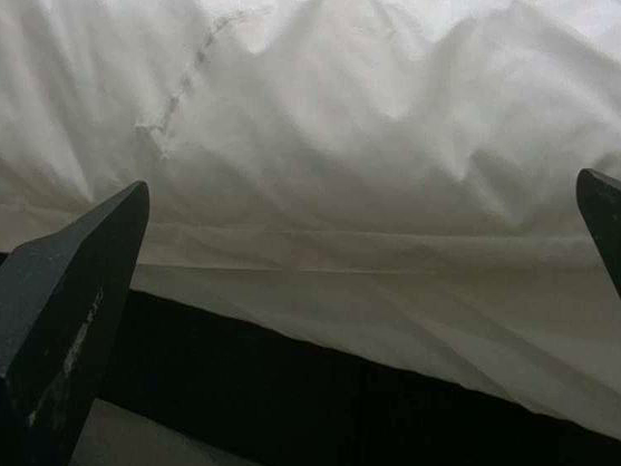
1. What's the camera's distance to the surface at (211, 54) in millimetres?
367
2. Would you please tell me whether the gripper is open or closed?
The gripper is open.
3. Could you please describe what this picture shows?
A large, wrinkled sheet of white or pale grey material with a dark, uneven line near the top fills most of the view, with a dark area below it and a dark gripper finger at each side.
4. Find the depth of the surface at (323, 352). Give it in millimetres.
466
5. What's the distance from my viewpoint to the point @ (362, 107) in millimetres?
331
